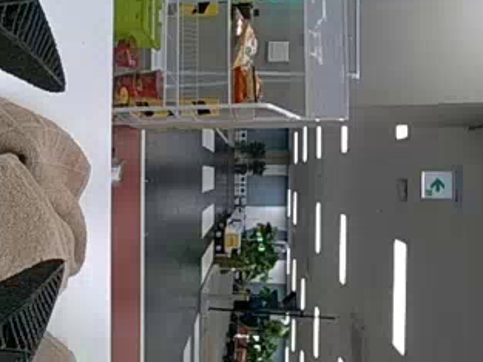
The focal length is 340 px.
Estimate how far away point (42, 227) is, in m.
0.249
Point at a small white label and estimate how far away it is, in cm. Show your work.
Pixel: (437, 188)
Endpoints: (422, 185), (452, 185)
Apparent size = 452 - 422 = 30 px
Physical size: about 23.4 cm
Depth = focal length * physical size / apparent size = 340 * 23.4 / 30 = 265.2 cm
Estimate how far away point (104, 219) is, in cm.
49.3
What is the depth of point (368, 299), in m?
4.886
